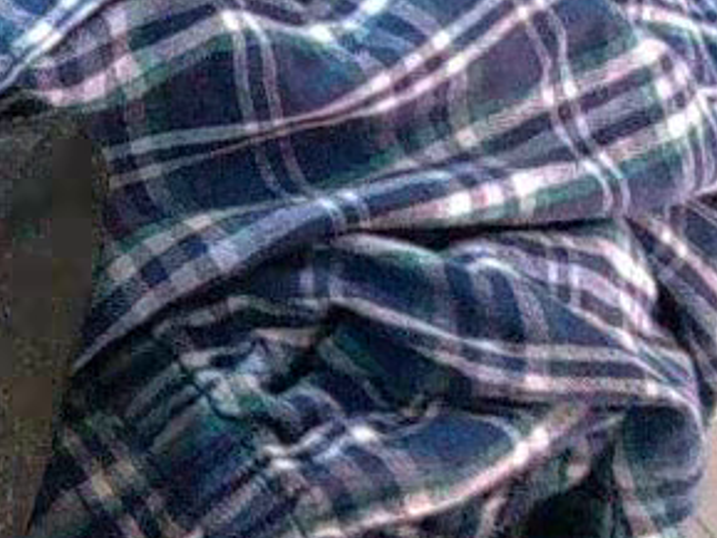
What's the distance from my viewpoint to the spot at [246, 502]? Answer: 0.109 m.
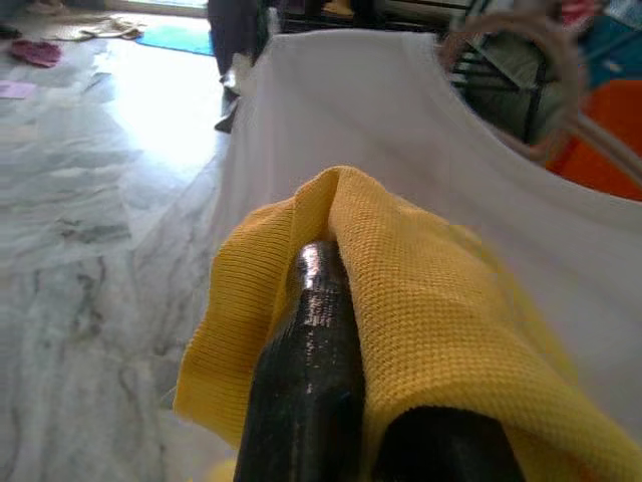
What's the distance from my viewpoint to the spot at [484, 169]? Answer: 0.235 m.
